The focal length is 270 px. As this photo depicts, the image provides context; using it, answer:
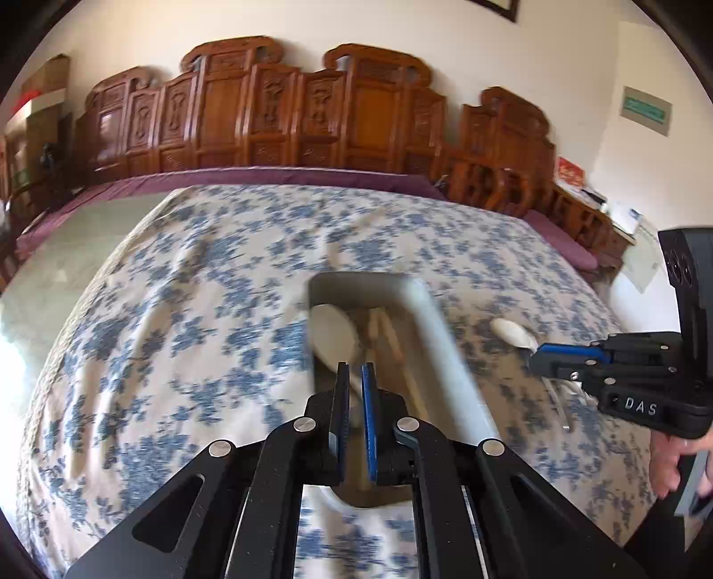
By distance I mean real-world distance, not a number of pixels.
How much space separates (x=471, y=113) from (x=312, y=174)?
0.891m

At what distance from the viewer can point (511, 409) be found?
0.773 ft

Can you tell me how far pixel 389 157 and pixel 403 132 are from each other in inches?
5.84

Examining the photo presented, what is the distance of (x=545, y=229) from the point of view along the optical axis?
1.020m

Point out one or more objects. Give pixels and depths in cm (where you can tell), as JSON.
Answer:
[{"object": "bare glass strip", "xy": [58, 271]}, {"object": "grey metal tray", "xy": [446, 338], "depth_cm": 23.1}, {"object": "large white spoon", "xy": [334, 338], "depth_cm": 24.4}]

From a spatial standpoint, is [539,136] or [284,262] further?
[539,136]

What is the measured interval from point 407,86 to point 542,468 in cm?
141.3

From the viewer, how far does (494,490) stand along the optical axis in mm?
50

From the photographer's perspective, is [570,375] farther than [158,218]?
No

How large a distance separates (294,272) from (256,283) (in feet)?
0.168

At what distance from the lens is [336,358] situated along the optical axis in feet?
0.768

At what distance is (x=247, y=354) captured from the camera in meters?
0.243

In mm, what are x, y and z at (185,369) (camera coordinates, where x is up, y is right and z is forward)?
(-62, -160, 215)

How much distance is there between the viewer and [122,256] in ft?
1.032

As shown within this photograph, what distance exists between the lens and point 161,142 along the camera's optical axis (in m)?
0.905

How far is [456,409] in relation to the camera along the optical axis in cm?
21.0

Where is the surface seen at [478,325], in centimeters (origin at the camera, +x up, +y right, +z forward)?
(-2.9, 15.5, 32.4)

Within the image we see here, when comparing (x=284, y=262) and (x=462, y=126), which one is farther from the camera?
(x=462, y=126)
